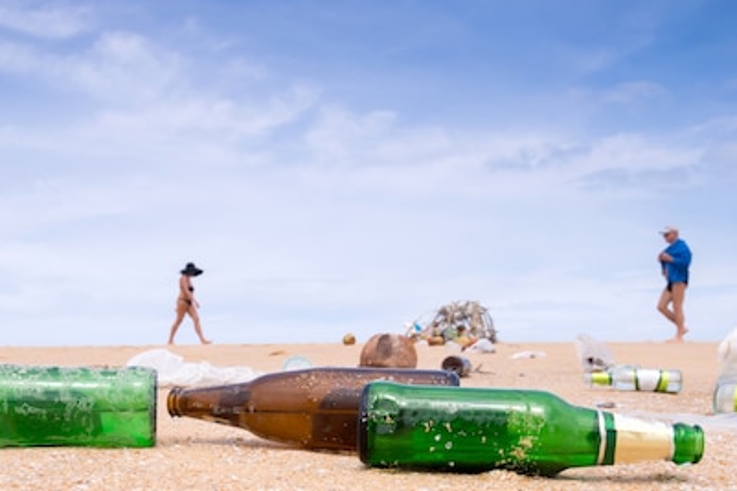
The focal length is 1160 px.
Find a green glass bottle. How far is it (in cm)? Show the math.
Pixel: (506, 431)
Edge pixels: (359, 423), (704, 442)
Apparent size = sqrt((704 - 359)**2 + (442 - 423)**2) = 346 px
Actual size ~ 24.6 cm
Depth = focal length * actual size / apparent size = 1160 * 24.6 / 346 = 82.5 cm
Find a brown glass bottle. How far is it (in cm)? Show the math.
Pixel: (298, 401)
Edge pixels: (170, 412), (456, 383)
Apparent size = sqrt((456 - 170)**2 + (412 - 383)**2) = 287 px
Actual size ~ 23.3 cm
Depth = focal length * actual size / apparent size = 1160 * 23.3 / 287 = 94.2 cm
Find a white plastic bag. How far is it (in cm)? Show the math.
Pixel: (188, 370)
Edge pixels: (129, 361), (258, 376)
Apparent size = sqrt((258 - 129)**2 + (376 - 361)**2) = 130 px
Actual size ~ 16.5 cm
Depth = focal length * actual size / apparent size = 1160 * 16.5 / 130 = 147.2 cm
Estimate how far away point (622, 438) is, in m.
0.809
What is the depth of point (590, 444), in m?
0.819
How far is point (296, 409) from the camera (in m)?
0.937
